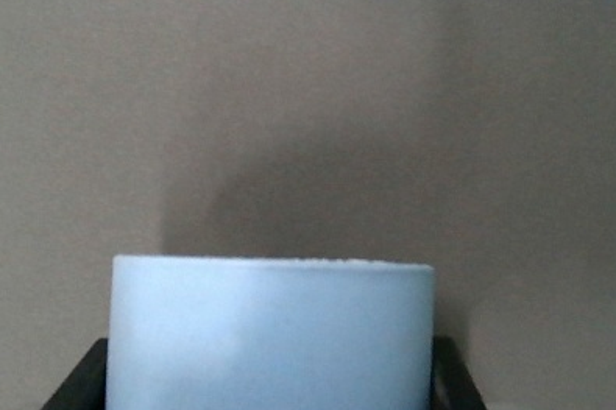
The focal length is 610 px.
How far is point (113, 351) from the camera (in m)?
0.123
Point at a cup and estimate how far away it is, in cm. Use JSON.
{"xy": [265, 379], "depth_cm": 10.6}
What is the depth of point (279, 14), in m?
0.185
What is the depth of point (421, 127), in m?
0.181
